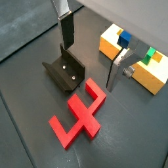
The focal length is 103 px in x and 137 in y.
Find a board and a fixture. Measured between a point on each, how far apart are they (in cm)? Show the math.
Board: pixel (111, 43), depth ≈ 35.7 cm
Fixture: pixel (65, 71), depth ≈ 36.5 cm
Difference across the image ≈ 17.7 cm
Depth difference = 36.5 - 35.7 = 0.8 cm
Total distance = √(difference across the image² + depth difference²) = √(17.7² + 0.8²) = 17.7 cm
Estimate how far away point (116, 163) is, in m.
0.252
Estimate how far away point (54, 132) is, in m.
0.283
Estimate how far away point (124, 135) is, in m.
0.279
